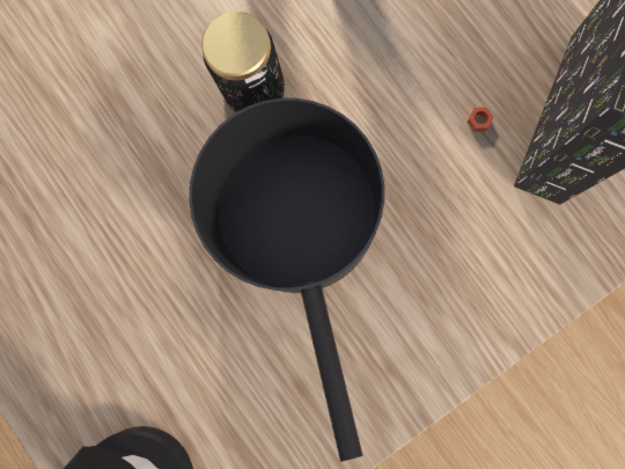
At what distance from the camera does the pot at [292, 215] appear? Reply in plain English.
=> Around 73.6 cm.
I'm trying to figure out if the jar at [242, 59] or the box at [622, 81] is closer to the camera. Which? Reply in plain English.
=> The box is nearer the lens.
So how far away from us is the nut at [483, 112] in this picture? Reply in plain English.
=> The depth is 73.3 cm.
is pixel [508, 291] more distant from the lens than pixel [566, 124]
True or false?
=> true
